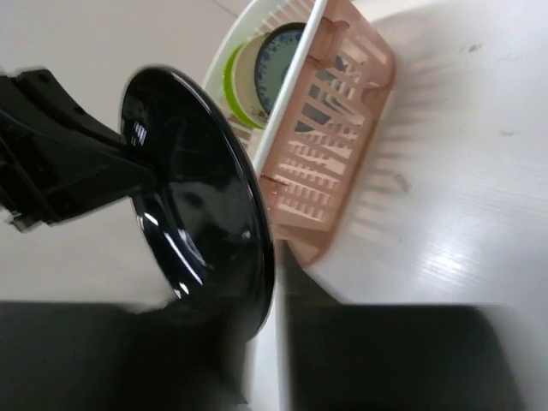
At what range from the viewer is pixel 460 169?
1.131ft

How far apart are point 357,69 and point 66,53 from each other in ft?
1.978

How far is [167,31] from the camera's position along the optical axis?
751 mm

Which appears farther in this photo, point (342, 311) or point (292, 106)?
point (292, 106)

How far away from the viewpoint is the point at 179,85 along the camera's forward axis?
149 millimetres

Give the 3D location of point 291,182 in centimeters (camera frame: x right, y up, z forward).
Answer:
(1.1, 2.3, 38.6)

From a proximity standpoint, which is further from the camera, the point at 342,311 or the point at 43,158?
the point at 43,158

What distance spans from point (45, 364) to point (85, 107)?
806mm

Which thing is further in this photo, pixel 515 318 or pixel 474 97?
pixel 474 97

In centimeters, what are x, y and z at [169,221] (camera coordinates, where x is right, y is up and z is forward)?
(-7.6, -1.2, 22.7)

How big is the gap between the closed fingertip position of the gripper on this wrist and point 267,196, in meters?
0.209

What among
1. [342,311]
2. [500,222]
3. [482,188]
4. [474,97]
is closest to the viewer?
[342,311]

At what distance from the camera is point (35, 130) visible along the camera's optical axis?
21.0 centimetres

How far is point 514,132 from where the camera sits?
312 millimetres

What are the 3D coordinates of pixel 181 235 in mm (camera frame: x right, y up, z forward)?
(-65, -21, 221)

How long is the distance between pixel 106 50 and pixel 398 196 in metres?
0.670

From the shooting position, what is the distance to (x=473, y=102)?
355 mm

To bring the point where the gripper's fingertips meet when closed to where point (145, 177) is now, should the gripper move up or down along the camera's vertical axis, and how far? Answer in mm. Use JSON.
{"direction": "up", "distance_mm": 36}

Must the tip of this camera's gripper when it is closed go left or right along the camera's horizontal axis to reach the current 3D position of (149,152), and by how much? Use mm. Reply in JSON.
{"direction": "left", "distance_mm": 79}

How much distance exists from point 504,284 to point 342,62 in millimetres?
279

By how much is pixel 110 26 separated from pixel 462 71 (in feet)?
2.246

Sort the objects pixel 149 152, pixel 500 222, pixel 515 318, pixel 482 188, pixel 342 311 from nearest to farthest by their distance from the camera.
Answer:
pixel 342 311, pixel 149 152, pixel 515 318, pixel 500 222, pixel 482 188

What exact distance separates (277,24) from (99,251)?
0.620 m

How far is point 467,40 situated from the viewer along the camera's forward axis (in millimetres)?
384

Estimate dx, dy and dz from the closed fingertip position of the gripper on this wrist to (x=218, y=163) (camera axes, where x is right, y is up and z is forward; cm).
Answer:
(-2.5, 3.9, 1.9)

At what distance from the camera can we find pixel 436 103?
393 mm

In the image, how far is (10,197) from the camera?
21.8 centimetres
